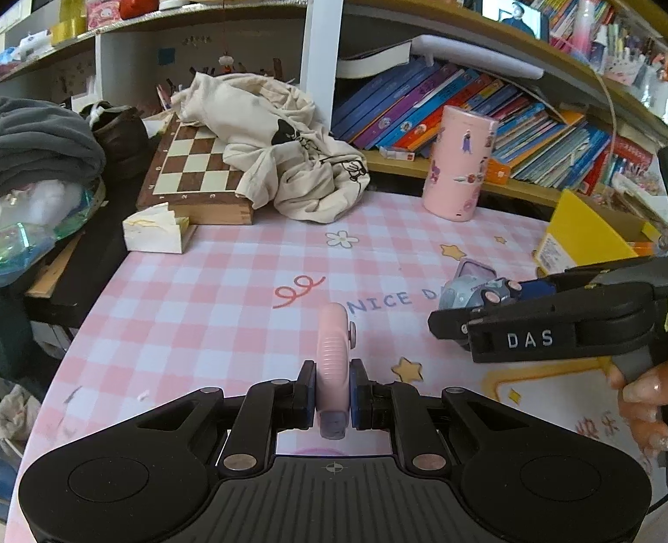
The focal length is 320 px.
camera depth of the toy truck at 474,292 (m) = 0.185
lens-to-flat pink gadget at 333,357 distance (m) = 0.138
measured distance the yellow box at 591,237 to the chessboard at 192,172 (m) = 0.486
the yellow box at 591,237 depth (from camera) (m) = 0.291
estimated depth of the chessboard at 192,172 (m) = 0.360
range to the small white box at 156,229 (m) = 0.315
